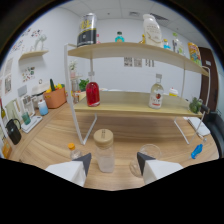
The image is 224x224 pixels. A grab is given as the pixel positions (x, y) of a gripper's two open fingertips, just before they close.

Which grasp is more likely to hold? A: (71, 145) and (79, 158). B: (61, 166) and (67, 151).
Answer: A

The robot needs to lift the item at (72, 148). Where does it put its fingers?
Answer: [[68, 155], [80, 149]]

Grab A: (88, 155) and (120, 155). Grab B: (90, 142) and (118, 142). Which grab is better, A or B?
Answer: B

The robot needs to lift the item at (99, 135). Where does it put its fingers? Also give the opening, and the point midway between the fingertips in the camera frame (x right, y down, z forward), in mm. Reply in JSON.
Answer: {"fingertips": [[90, 146], [117, 144]], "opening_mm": 59, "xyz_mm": [-17, 71, 177]}

